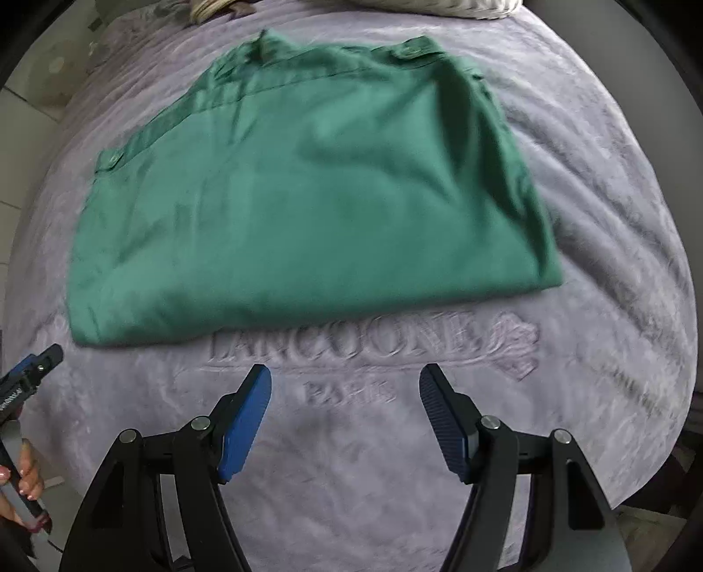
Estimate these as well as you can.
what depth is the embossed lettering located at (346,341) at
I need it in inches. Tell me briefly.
Close to 6.9 in.

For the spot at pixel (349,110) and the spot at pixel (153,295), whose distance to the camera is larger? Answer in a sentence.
The spot at pixel (349,110) is the farther one.

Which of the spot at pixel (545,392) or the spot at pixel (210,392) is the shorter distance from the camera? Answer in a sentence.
The spot at pixel (545,392) is in front.

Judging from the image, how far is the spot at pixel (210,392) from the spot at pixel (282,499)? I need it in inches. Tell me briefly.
roughly 4.0 in

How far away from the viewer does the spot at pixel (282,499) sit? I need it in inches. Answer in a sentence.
The depth is 6.1 in.

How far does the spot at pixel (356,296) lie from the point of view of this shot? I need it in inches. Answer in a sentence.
That's 6.7 in.

